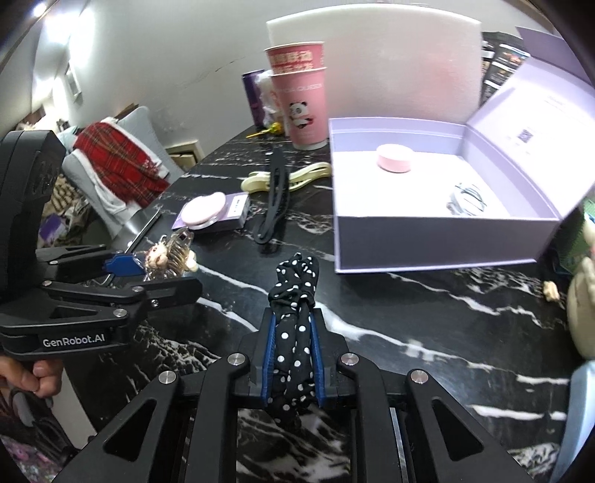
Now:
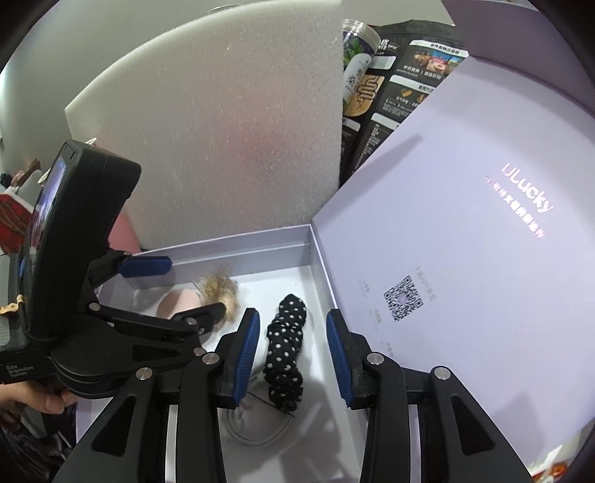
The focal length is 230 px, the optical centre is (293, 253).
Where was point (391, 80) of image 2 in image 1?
[493, 64]
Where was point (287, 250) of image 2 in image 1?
[451, 140]
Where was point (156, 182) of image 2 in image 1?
[370, 81]
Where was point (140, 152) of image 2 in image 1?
[362, 60]
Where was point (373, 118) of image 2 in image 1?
[486, 82]
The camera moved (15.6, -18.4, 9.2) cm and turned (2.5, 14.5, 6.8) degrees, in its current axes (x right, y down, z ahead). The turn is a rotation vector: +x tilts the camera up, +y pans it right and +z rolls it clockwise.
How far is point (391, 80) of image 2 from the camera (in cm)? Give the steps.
In image 1: (493, 64)
Lens distortion: too large to triangulate
Depth by eye ≈ 16.4 cm
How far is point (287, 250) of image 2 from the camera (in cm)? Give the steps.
In image 1: (451, 140)
Lens distortion: too large to triangulate
Depth by eye ≈ 22.6 cm
